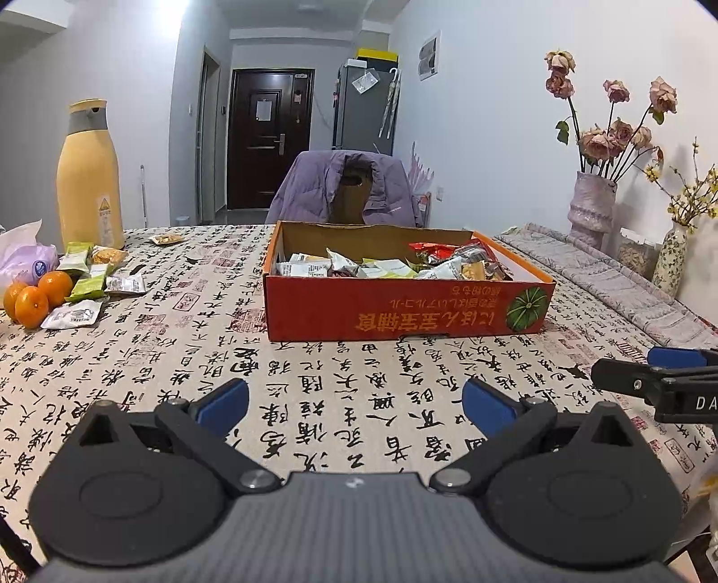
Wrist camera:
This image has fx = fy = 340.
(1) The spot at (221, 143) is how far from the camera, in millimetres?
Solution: 3956 mm.
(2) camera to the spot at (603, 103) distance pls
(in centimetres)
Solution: 69.5 cm.
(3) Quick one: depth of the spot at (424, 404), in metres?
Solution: 0.257 m.
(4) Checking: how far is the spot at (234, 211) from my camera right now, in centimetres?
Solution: 437.9 cm.
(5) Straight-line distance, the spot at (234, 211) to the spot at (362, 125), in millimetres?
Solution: 2364 mm.
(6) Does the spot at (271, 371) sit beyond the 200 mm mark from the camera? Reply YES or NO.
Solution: YES.
